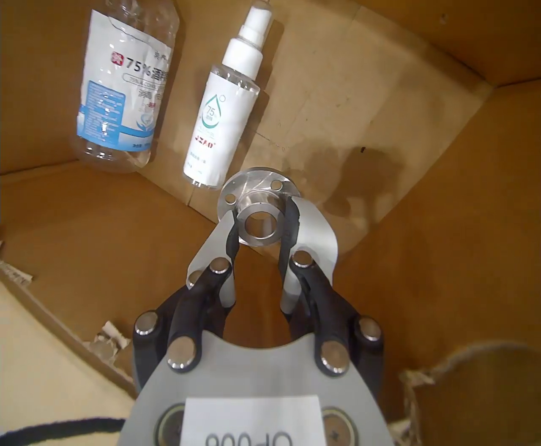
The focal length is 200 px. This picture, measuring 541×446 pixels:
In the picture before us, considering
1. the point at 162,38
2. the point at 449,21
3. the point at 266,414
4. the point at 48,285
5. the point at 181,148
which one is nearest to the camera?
the point at 266,414

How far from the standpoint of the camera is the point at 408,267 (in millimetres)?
121

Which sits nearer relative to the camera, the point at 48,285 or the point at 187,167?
the point at 48,285

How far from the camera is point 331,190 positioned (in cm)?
17.9

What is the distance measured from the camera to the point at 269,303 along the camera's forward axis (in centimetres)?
18.4

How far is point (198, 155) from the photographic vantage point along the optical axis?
16.4 centimetres

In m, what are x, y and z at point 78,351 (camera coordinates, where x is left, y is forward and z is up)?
(0.097, 0.101, -0.071)

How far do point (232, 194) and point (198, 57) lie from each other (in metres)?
0.13

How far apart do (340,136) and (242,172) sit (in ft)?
0.30

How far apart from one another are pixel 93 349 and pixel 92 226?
0.10 meters

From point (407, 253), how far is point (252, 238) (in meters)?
0.10

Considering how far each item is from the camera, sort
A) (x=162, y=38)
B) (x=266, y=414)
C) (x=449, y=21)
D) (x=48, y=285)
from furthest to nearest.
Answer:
(x=162, y=38)
(x=48, y=285)
(x=449, y=21)
(x=266, y=414)

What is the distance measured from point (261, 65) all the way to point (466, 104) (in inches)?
5.97

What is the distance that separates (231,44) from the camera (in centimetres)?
12.7

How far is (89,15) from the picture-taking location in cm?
11.8

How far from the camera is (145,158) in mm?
200

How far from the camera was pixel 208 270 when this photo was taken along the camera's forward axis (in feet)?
0.28

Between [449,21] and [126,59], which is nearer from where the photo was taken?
[449,21]

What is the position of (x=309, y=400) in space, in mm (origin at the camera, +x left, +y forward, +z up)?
(-12, 47, -45)

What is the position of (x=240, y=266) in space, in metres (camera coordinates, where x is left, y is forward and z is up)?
(0.022, 0.201, -0.049)

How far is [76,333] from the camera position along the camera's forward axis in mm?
106

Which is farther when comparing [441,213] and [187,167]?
[187,167]

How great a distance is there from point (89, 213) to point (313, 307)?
190mm
